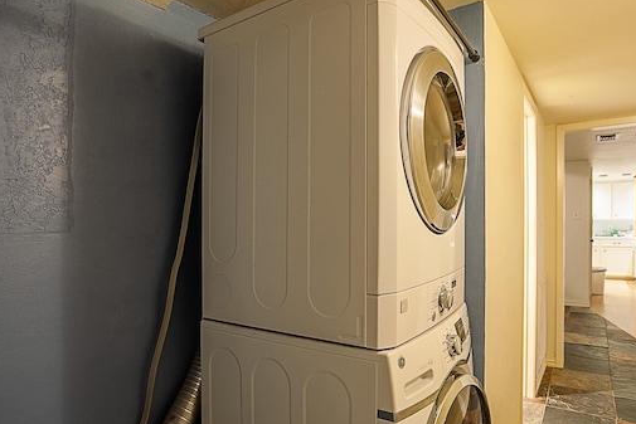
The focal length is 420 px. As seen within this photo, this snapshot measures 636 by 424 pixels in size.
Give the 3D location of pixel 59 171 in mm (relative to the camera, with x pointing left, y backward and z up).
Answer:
(740, -1254, 115)

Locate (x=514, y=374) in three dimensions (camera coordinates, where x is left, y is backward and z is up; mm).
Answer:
(-1037, -2164, -856)

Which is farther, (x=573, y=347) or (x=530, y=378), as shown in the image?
(x=573, y=347)

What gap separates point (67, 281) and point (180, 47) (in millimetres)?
907

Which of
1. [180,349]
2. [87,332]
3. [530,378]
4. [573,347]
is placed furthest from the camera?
[573,347]

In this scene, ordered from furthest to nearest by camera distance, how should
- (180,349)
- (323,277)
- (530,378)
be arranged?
(530,378)
(180,349)
(323,277)

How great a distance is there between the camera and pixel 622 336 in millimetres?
4521

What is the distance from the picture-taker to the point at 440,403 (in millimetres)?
1094

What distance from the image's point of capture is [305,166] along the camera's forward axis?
3.68 ft

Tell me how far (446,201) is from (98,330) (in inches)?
45.2

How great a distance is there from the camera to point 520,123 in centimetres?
234

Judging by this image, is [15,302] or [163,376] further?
[163,376]

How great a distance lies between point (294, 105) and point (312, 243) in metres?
0.38

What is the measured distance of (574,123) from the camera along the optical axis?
365 cm

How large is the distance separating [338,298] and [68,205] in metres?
0.84

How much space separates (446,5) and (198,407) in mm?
1744

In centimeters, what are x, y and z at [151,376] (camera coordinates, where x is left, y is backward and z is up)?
(55, -143, -55)

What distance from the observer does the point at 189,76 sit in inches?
63.9

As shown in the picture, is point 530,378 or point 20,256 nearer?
point 20,256

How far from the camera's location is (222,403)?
132 centimetres

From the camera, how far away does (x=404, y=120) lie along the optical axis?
40.5 inches

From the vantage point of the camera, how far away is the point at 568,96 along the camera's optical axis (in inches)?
115

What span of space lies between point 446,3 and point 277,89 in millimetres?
878
